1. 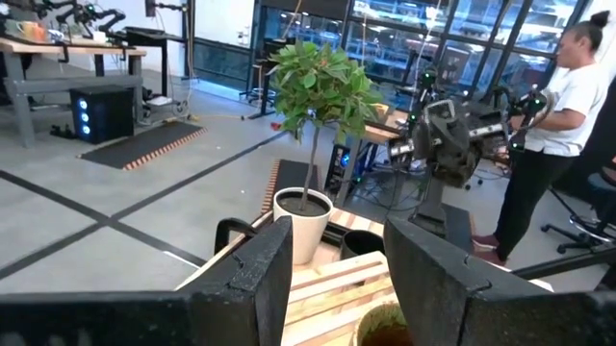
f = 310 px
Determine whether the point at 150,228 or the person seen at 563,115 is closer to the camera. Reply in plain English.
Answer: Between the point at 150,228 and the person seen at 563,115, the one more in the foreground is the person seen at 563,115.
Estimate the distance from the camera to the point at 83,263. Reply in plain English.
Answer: As far as I can tell, the point at 83,263 is 1.74 m from the camera.
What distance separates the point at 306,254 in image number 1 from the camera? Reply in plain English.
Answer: The estimated depth of the point at 306,254 in image number 1 from the camera is 0.70 m.
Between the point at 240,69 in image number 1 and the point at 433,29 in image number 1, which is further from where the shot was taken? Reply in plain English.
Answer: Comparing the point at 240,69 in image number 1 and the point at 433,29 in image number 1, the more distant object is the point at 240,69 in image number 1.
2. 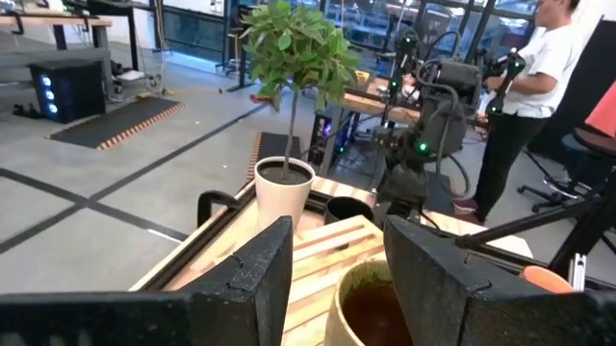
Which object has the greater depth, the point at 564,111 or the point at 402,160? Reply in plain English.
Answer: Of the pair the point at 564,111 and the point at 402,160, the one farther out is the point at 564,111.
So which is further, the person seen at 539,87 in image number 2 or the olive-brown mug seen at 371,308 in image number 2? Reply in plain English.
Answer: Of the person seen at 539,87 in image number 2 and the olive-brown mug seen at 371,308 in image number 2, the more distant from the viewpoint is the person.
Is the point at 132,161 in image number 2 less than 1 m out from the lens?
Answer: no
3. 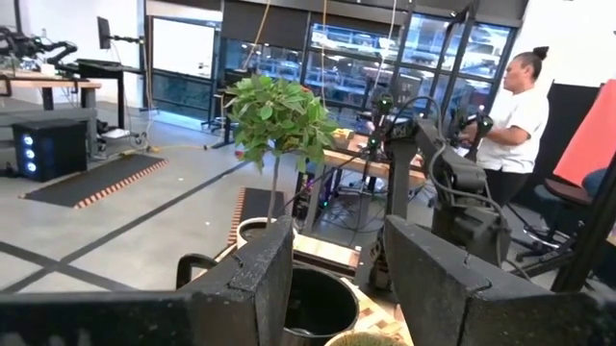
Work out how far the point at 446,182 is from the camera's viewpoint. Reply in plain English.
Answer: The distance between the lens and the point at 446,182 is 0.54 m.
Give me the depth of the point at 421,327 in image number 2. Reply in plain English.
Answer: The camera sees the point at 421,327 in image number 2 at a depth of 0.08 m.
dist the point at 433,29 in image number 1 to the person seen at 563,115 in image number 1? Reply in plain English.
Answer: The point at 433,29 in image number 1 and the person seen at 563,115 in image number 1 are 3.06 m apart.
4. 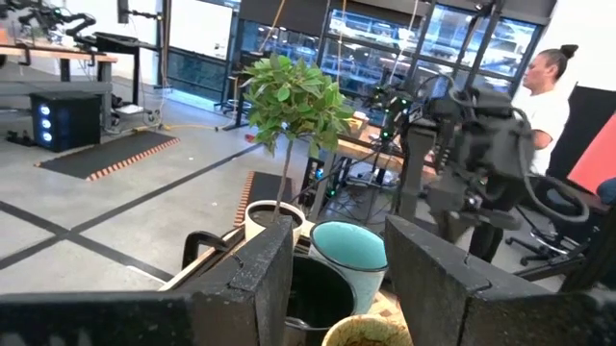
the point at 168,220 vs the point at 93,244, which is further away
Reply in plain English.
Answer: Between the point at 168,220 and the point at 93,244, the more distant from the lens is the point at 168,220.
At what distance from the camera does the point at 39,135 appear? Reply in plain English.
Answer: The distance from the camera to the point at 39,135 is 2.96 m.
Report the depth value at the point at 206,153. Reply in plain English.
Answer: Seen from the camera, the point at 206,153 lies at a depth of 3.90 m.
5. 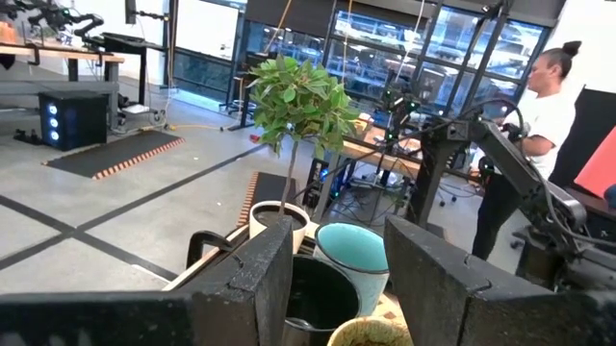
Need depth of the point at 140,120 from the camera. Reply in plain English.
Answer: Measured from the camera, the point at 140,120 is 4.42 m away.
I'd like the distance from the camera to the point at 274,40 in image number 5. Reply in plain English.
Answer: The point at 274,40 in image number 5 appears at a camera distance of 4.87 m.
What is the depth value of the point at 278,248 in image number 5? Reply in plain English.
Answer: The camera is separated from the point at 278,248 in image number 5 by 0.08 m.
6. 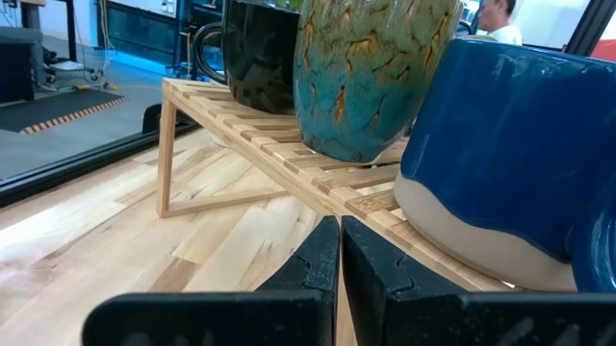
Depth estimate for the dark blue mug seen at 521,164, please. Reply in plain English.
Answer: The scene depth at the dark blue mug seen at 521,164 is 0.13 m.
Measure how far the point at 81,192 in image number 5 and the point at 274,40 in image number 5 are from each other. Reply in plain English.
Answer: The straight-line distance between the point at 81,192 in image number 5 and the point at 274,40 in image number 5 is 3.53 m.
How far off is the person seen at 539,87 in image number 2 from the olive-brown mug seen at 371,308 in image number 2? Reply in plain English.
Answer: Between the olive-brown mug seen at 371,308 in image number 2 and the person seen at 539,87 in image number 2, the distance is 2.12 m.
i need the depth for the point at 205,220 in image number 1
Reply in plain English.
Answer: Seen from the camera, the point at 205,220 in image number 1 lies at a depth of 2.34 m.
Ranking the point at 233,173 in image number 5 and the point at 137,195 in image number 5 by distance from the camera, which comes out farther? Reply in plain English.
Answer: Comparing the point at 137,195 in image number 5 and the point at 233,173 in image number 5, the more distant object is the point at 233,173 in image number 5.
